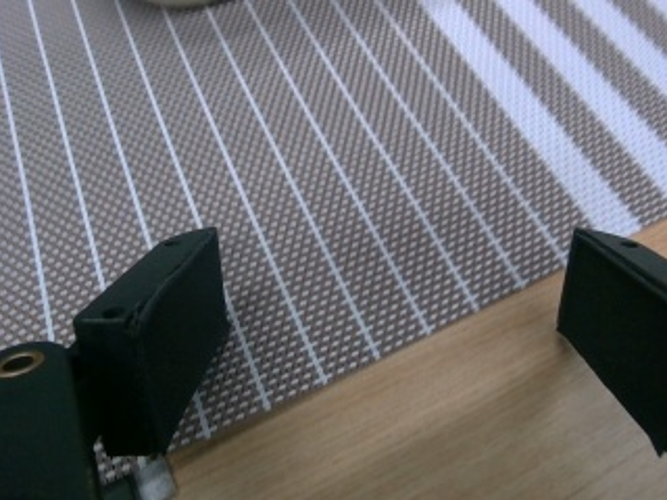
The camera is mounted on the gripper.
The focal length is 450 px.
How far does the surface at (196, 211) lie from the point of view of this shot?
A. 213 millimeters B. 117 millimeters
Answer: B. 117 millimeters
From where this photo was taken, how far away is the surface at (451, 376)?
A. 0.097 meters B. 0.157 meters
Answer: A. 0.097 meters
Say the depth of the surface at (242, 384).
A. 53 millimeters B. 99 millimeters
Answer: B. 99 millimeters
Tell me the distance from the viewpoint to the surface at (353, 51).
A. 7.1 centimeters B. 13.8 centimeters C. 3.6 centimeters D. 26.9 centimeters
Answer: B. 13.8 centimeters
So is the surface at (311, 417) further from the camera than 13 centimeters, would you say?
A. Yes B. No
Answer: B. No
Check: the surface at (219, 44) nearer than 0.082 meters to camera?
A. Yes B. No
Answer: B. No
